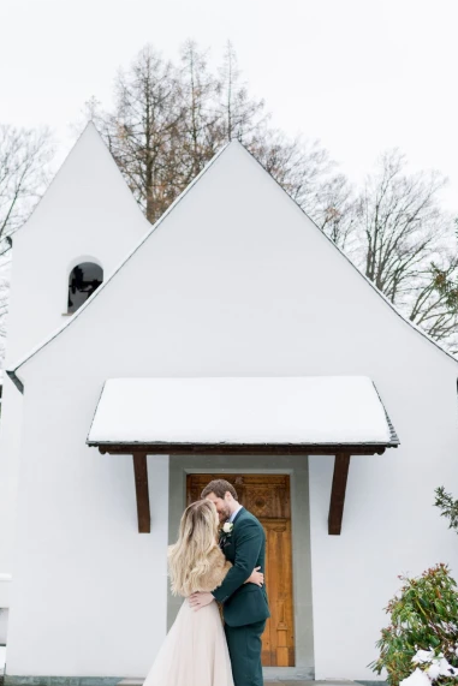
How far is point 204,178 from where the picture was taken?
10.1m

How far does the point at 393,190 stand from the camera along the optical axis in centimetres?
2048

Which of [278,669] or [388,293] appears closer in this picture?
[278,669]

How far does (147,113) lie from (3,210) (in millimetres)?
4978

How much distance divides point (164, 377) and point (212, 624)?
4319 millimetres

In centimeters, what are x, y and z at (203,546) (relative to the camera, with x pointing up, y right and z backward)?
(-138, -17, -552)

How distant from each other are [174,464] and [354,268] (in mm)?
3105

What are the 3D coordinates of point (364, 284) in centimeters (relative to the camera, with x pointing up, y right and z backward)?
(69, 159, -960)

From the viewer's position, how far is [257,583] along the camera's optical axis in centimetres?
552

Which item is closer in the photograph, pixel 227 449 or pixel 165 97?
pixel 227 449

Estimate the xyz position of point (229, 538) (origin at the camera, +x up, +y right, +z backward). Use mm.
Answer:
(-1375, -1, -5697)

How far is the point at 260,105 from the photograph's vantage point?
67.5ft

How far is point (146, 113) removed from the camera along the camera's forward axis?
20413mm

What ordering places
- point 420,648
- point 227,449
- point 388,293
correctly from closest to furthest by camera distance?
point 420,648
point 227,449
point 388,293

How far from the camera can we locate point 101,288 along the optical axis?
32.0ft

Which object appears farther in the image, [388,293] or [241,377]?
[388,293]

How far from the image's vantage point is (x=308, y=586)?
886 centimetres

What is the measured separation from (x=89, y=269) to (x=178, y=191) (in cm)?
612

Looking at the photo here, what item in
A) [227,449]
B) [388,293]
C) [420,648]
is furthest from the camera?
[388,293]

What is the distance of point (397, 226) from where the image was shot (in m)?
20.1

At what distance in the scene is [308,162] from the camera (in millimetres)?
20281

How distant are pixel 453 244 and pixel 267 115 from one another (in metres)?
5.66

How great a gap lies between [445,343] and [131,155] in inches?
346
